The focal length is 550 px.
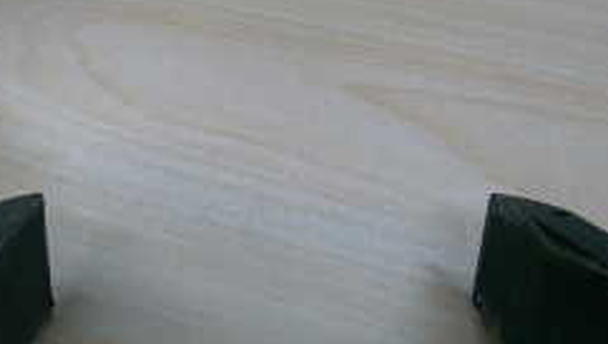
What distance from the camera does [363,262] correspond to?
110 millimetres

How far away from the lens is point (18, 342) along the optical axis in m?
0.072

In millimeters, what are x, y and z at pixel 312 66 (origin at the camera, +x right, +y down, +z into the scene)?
(2, -25, 135)

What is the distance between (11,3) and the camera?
134mm

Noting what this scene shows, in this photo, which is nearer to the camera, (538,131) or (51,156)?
(51,156)

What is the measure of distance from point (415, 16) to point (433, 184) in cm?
5.0

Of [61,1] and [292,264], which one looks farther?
[61,1]

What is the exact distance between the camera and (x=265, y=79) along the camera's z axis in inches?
5.16

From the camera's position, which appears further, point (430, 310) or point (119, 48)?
point (119, 48)

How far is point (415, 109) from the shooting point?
0.432 feet

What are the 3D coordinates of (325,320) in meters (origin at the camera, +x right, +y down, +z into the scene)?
(0.004, 0.028, 0.103)

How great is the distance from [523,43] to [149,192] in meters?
0.100

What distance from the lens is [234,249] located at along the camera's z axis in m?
0.107

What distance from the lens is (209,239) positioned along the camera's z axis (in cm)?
10.8

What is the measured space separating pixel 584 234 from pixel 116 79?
0.322 feet

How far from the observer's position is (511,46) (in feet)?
0.479

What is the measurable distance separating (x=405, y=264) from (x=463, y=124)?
3.9 cm

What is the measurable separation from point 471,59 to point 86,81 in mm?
93

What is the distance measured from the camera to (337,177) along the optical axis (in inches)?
4.71

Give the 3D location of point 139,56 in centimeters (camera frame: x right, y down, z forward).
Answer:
(-4.0, -2.8, 13.0)
